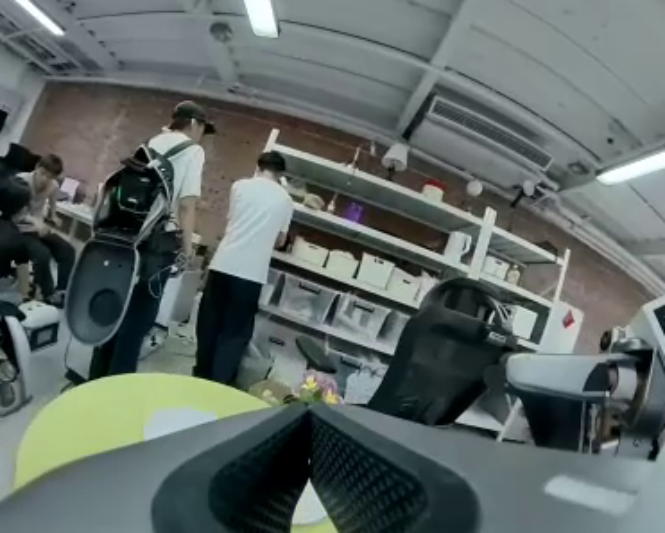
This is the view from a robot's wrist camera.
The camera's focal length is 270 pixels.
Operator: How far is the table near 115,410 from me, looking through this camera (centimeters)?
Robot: 32.4 cm.
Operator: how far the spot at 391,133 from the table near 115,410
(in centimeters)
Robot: 300.1 cm.
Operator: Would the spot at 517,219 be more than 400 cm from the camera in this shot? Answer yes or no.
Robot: No.
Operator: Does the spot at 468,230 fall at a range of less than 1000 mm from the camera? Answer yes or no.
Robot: No.
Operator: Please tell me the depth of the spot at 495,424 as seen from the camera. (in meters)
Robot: 2.218 m.
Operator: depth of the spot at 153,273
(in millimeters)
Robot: 1024 mm.
